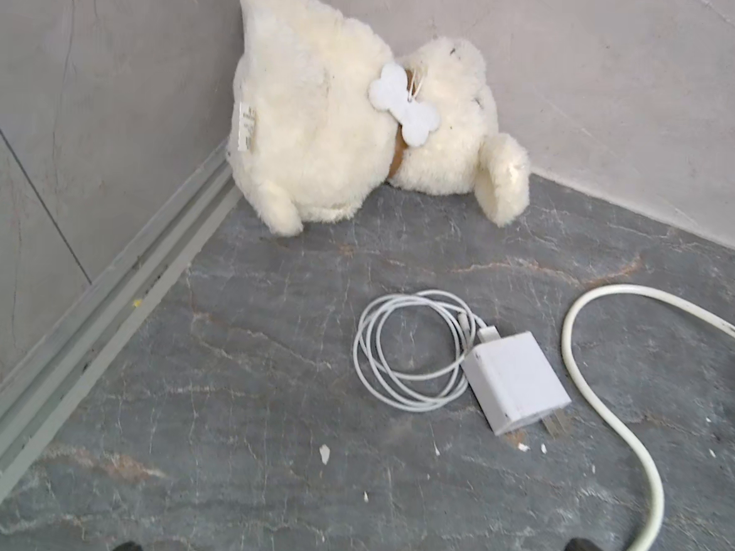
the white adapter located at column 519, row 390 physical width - 0.053 m
